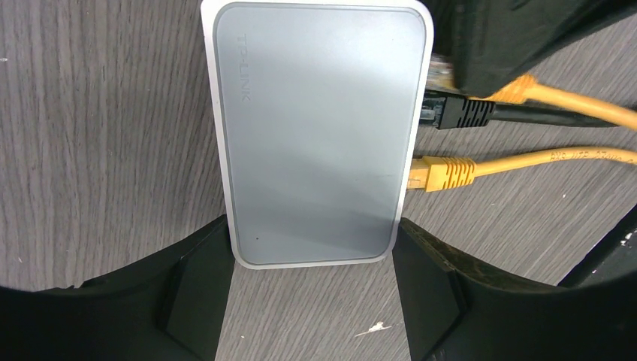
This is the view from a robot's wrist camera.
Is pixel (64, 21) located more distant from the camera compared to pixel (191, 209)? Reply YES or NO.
NO
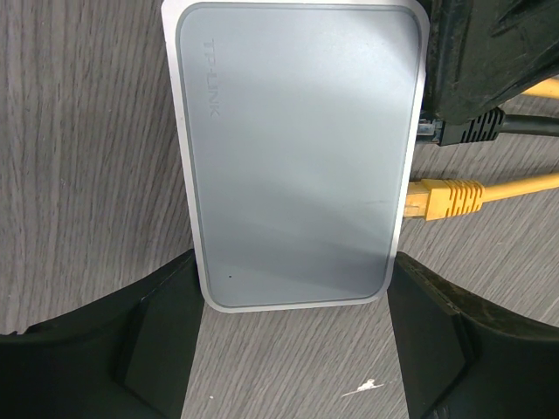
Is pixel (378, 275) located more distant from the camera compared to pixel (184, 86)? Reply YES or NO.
YES
